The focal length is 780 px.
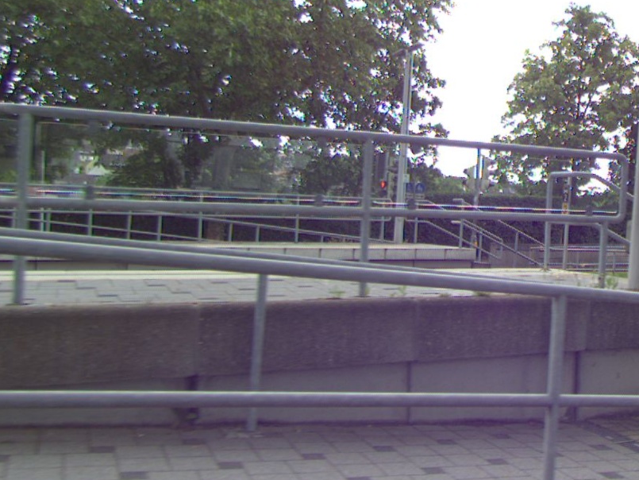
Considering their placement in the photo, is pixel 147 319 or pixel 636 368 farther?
pixel 636 368

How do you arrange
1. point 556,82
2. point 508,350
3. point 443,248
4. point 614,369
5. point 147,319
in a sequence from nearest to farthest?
point 147,319, point 508,350, point 614,369, point 443,248, point 556,82

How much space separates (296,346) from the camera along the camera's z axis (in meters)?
4.28

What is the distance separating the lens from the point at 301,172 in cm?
3462

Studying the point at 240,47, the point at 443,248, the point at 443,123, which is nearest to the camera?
the point at 443,248

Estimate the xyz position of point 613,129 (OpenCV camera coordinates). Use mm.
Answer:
(15553, -5683, 39441)

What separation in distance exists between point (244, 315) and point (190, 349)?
0.30 meters

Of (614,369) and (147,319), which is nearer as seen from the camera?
(147,319)

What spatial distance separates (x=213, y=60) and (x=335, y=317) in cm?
1693

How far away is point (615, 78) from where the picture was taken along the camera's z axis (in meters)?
35.0

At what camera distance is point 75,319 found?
13.1 ft

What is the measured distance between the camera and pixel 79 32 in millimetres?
21229

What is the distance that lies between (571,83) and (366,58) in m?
20.2

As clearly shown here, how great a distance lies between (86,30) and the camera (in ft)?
70.6

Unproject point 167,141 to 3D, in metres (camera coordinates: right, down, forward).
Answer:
(-6.22, -4.00, 35.55)

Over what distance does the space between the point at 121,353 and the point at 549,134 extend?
3180 cm

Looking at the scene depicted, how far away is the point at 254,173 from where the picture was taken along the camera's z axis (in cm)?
3514

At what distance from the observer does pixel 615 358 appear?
501 cm

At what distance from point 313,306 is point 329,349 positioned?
244mm

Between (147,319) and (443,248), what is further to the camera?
(443,248)

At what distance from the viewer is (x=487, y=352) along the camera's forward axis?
464 centimetres

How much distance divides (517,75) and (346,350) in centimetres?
3589

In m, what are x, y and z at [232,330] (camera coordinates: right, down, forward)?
(-0.42, 0.44, 4.21)
